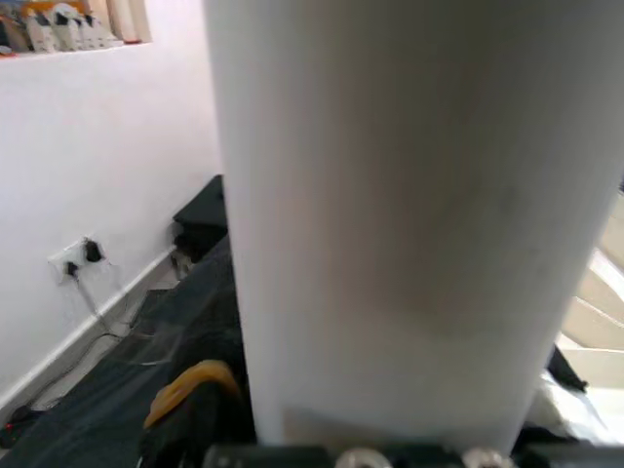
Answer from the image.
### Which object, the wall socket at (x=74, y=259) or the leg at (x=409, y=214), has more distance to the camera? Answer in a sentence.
My answer is the wall socket.

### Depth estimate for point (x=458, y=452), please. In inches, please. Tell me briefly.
Depth: 2.7in.

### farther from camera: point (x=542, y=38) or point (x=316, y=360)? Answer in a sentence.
I think point (x=316, y=360).

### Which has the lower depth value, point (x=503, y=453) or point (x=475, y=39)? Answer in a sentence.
It looks like point (x=475, y=39) is nearer.

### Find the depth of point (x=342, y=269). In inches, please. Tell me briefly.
2.2in.

